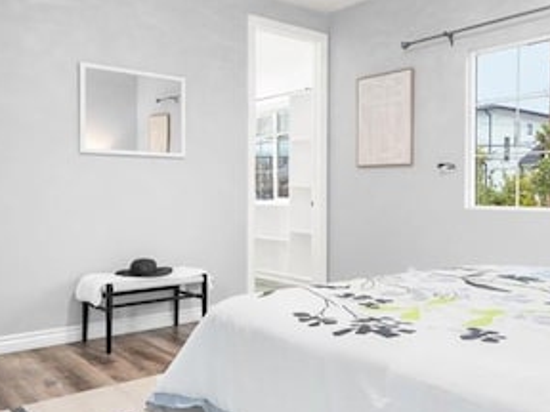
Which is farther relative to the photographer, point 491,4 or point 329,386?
point 491,4

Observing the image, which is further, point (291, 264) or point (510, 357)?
point (291, 264)

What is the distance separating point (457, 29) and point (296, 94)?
2318mm

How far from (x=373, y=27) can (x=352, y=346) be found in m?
3.78

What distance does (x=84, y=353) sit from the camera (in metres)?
3.59

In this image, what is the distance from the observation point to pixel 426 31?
4.08m

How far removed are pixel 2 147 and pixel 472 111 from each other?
290cm

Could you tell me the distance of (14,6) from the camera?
3.56m

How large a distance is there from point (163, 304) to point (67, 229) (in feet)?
2.76

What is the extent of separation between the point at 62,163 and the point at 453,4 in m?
2.74

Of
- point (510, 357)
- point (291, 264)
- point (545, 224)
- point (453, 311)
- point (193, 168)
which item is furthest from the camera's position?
point (291, 264)

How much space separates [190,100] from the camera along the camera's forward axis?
425 centimetres

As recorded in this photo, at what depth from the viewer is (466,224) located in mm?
3805

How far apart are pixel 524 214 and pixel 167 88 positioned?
2508 millimetres

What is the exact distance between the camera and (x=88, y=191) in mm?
3887

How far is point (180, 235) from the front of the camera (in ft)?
14.0

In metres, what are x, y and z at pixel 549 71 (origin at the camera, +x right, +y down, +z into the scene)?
(1.68, -0.83, 3.43)

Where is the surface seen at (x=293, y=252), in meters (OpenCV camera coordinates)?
(0.21, 0.46, 6.05)

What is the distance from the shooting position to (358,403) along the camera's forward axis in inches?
43.2

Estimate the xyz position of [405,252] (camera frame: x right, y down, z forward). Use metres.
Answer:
(0.96, 0.33, 4.24)

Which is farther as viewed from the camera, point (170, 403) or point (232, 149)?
point (232, 149)

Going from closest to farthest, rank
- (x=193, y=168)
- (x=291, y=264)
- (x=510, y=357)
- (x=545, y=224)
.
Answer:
(x=510, y=357), (x=545, y=224), (x=193, y=168), (x=291, y=264)

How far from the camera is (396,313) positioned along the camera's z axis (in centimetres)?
142
